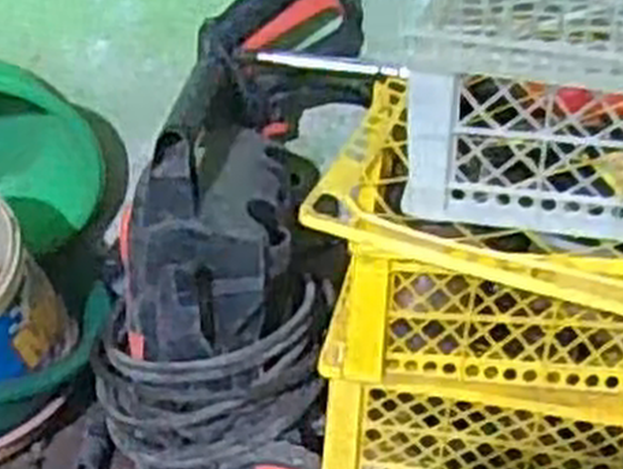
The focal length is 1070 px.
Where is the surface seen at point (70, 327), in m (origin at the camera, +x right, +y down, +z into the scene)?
(-0.259, 0.099, 1.129)

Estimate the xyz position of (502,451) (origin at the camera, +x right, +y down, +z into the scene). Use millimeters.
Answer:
(159, 181, 891)

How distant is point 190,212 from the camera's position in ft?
2.836

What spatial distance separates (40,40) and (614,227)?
629mm

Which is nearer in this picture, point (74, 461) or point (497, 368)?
point (497, 368)

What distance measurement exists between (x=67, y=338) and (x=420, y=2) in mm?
598

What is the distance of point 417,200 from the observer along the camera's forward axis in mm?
788

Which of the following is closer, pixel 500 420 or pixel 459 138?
pixel 459 138

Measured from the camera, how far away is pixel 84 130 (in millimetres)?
1100

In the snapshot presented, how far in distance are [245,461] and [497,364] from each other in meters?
0.269

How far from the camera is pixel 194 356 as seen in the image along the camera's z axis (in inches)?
36.39

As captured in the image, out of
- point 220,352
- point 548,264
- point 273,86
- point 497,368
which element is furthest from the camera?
point 273,86

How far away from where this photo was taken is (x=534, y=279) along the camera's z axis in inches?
29.88

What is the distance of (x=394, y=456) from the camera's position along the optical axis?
0.909 m

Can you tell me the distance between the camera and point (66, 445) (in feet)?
3.655

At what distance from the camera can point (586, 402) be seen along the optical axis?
848mm

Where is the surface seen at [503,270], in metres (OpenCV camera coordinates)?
(0.134, 0.026, 0.764)

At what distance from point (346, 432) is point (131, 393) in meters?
0.210

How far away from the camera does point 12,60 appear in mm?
1114

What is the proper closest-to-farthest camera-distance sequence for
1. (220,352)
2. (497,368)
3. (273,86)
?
(497,368) < (220,352) < (273,86)

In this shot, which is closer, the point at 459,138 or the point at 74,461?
the point at 459,138

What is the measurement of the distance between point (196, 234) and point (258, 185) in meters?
0.107

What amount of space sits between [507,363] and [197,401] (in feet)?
0.928
